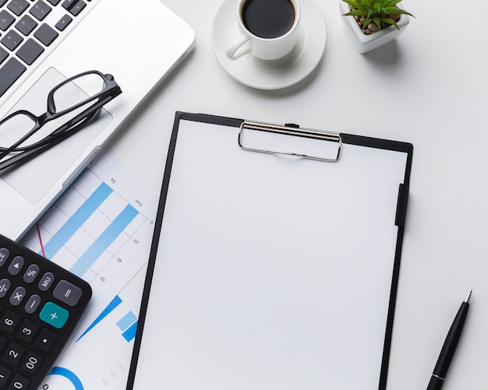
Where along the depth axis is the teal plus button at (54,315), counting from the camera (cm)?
77.9 centimeters
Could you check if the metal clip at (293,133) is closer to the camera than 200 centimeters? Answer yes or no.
yes
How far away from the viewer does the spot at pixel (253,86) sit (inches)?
31.0 inches
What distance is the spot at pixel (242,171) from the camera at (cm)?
78.4 centimeters
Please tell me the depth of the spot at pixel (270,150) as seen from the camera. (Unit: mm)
780 millimeters
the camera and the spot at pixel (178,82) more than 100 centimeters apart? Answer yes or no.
no
